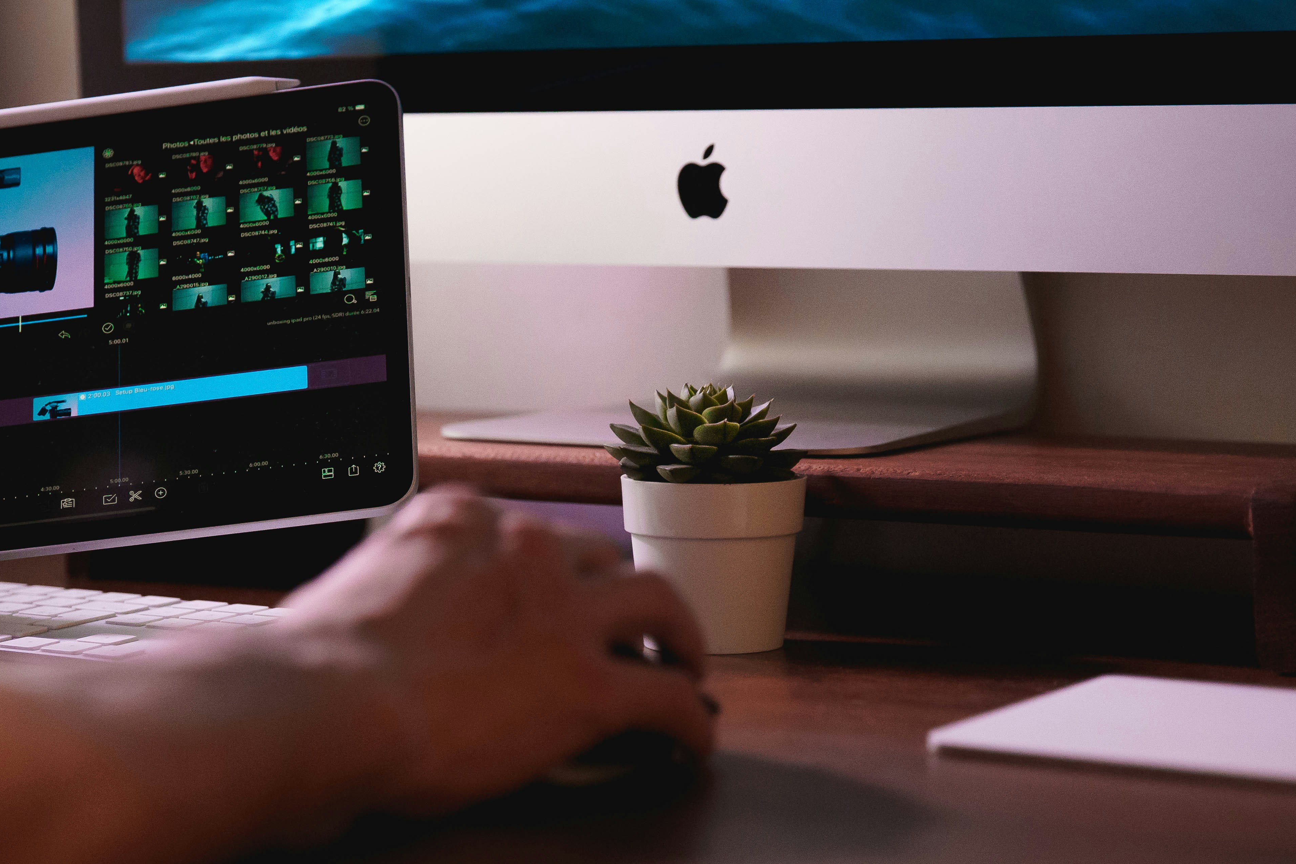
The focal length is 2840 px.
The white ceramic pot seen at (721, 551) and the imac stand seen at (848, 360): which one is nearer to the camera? The white ceramic pot, by the look of it.
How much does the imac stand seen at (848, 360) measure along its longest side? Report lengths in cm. It's 26.5 cm long.
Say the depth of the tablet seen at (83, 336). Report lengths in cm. Around 109.9 cm.
